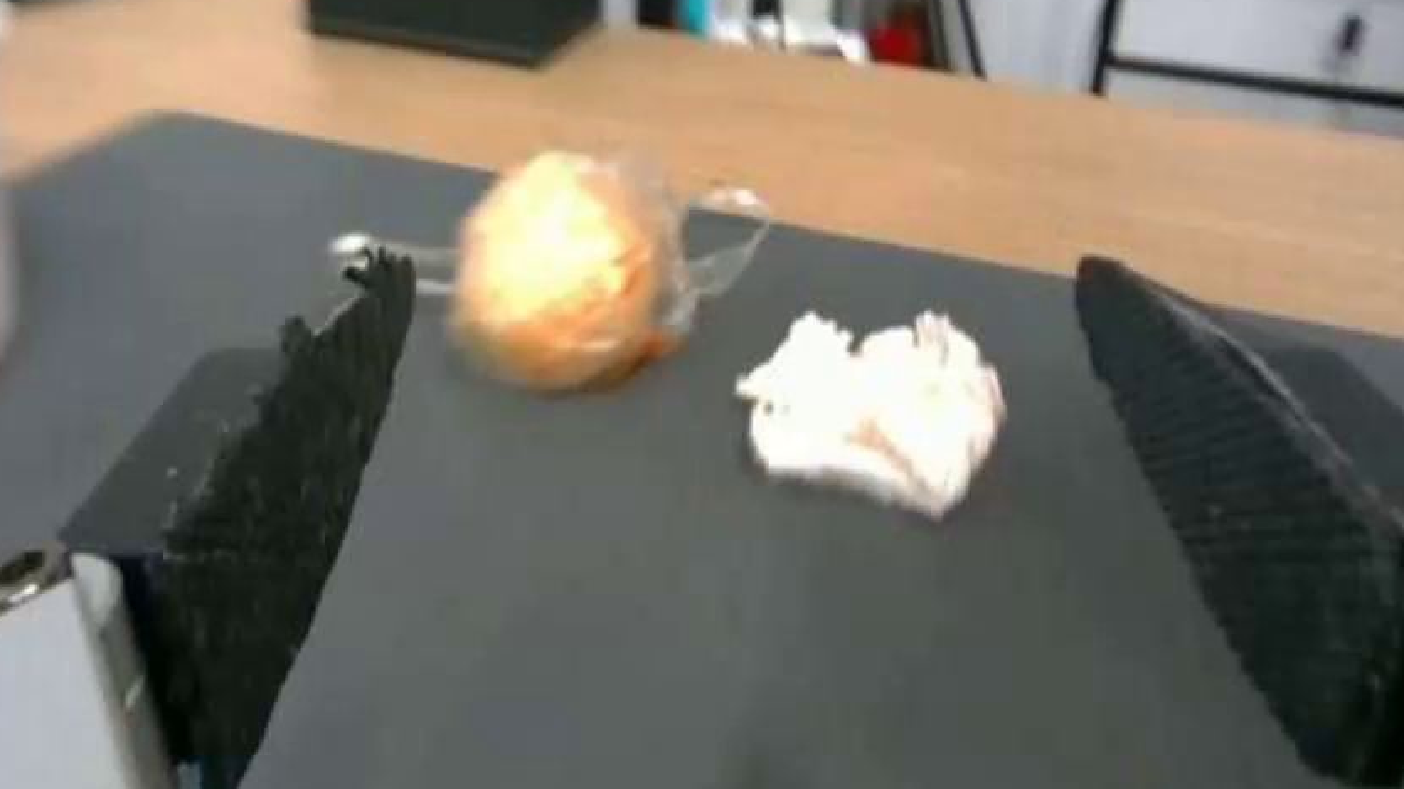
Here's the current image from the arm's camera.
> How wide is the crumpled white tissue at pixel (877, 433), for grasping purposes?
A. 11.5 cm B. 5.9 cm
B.
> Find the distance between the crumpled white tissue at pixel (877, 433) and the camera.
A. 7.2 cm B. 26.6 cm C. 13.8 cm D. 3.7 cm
B.
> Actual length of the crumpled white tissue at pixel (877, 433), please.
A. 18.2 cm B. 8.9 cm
B.
